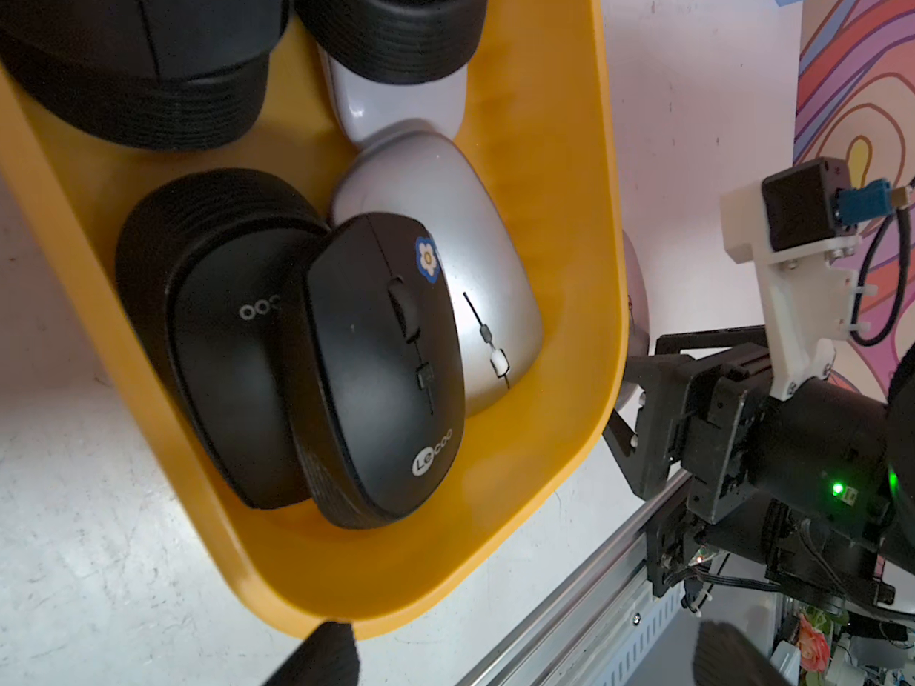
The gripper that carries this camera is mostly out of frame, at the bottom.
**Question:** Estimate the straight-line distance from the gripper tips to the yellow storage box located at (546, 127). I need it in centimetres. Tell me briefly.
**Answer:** 17.5 centimeters.

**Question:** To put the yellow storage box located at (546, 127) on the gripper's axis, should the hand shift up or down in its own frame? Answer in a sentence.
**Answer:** Go up.

